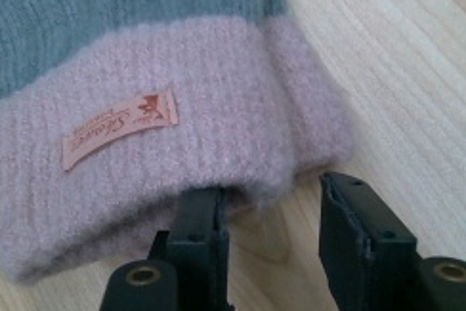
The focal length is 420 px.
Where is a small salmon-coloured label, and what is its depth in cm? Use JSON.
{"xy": [121, 130], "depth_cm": 11.1}
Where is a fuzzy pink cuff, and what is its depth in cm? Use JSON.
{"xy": [148, 130], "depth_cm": 11.0}
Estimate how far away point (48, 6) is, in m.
0.144
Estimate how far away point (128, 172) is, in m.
0.108
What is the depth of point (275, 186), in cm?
9.8
